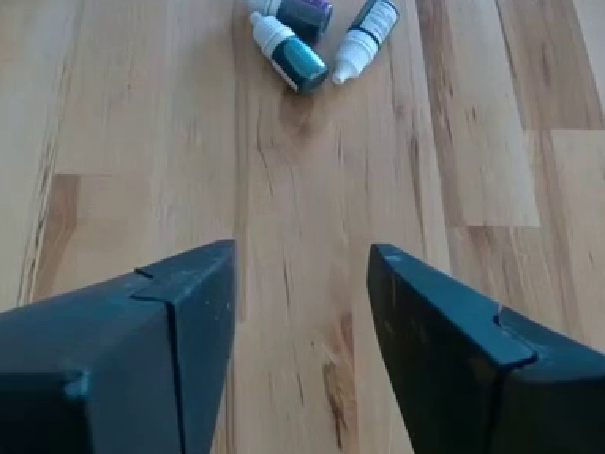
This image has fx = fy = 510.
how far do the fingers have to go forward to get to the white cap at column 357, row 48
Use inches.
6.1in
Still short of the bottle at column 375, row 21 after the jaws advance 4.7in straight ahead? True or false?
True
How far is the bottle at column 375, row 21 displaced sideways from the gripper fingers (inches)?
Right by 1.7in
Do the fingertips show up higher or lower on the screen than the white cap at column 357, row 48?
Lower
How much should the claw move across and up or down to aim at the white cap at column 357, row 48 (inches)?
Right by 1.4in / up by 1.0in
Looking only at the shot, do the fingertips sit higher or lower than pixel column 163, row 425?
Higher
